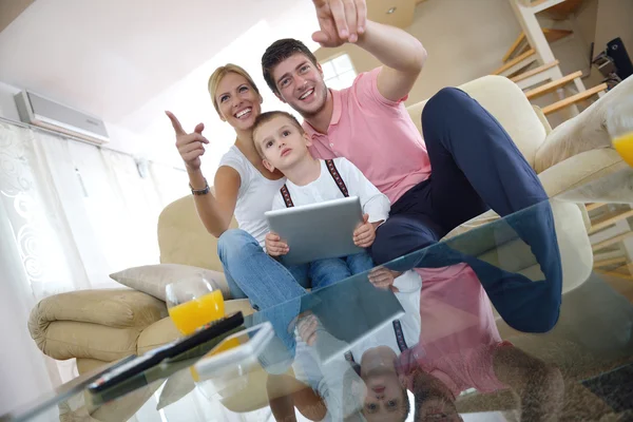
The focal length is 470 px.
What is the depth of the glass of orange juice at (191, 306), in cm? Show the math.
Edges: (169, 316), (220, 290)
Real size ≈ 11.0 cm
Apparent size = √((220 − 169)² + (316 − 290)²) = 57 px
Depth = focal length × real size / apparent size = 470 × 11.0 / 57 = 90.7 cm
